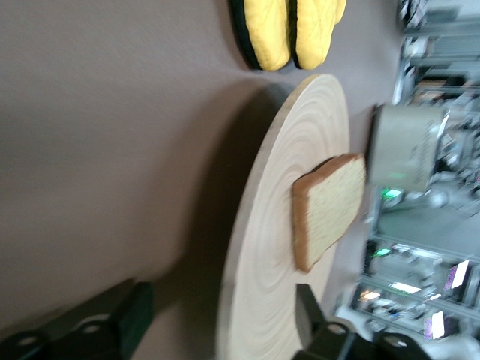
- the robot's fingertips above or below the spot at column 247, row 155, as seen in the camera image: below
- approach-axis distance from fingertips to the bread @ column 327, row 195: 12 cm
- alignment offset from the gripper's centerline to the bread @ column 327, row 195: right 9 cm / up 4 cm
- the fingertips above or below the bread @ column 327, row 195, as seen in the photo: below
